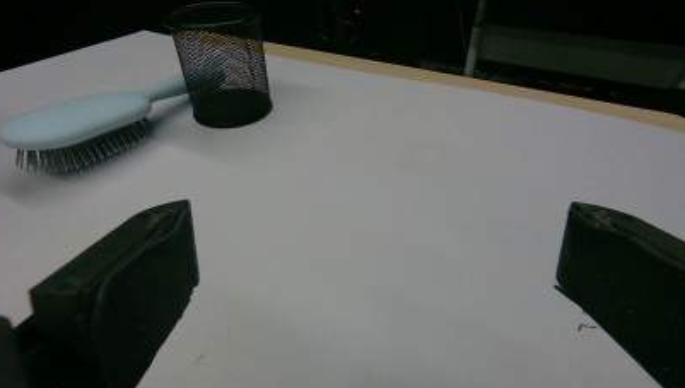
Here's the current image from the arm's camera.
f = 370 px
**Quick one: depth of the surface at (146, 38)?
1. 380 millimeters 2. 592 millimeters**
2

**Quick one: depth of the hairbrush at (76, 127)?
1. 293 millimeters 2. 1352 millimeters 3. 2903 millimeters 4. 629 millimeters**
1

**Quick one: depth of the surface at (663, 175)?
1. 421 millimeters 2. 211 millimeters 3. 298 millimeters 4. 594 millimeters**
3

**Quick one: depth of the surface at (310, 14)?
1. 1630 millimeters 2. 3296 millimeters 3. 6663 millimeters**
1

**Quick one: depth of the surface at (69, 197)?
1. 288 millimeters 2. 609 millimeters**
1

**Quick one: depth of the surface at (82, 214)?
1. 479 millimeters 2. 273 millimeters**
2

